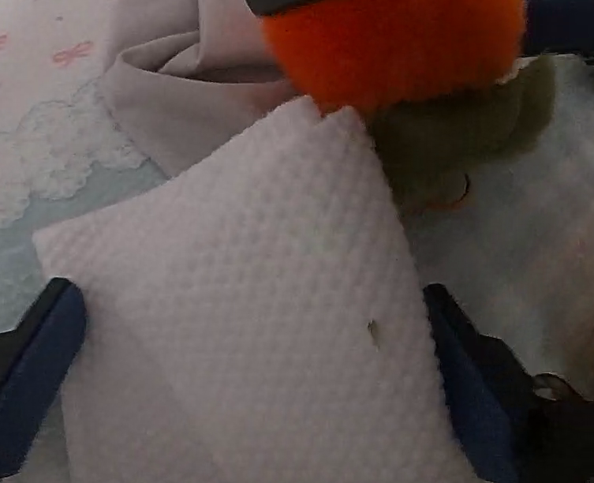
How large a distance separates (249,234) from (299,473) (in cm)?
5.3

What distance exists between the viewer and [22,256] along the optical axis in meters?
0.111

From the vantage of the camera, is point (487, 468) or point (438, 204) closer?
point (487, 468)

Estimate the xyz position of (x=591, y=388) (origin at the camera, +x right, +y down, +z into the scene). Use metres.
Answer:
(0.081, 0.043, 0.113)

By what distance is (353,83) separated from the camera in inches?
4.00

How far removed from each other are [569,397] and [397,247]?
4.7cm

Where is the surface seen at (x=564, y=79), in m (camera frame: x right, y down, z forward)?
(0.103, -0.057, 0.158)

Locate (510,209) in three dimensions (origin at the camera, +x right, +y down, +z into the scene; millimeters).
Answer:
(63, -8, 133)

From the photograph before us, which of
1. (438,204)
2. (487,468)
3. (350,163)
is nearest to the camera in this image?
(487,468)

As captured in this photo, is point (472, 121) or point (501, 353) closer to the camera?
point (501, 353)

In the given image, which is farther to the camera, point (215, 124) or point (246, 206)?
point (215, 124)

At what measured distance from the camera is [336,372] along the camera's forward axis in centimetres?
9.6

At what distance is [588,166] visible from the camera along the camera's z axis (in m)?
0.142

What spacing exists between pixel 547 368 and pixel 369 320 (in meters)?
0.059

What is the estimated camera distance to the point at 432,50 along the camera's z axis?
3.75 inches

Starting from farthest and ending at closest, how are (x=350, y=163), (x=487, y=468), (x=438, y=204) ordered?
(x=438, y=204) → (x=350, y=163) → (x=487, y=468)

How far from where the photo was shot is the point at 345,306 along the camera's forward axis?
96 mm

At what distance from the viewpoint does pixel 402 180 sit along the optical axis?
116 mm

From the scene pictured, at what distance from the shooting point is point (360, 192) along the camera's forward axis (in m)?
0.098

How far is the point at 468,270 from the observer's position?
12.5 cm

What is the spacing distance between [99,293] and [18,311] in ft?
0.072

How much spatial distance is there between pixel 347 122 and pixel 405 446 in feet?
0.224
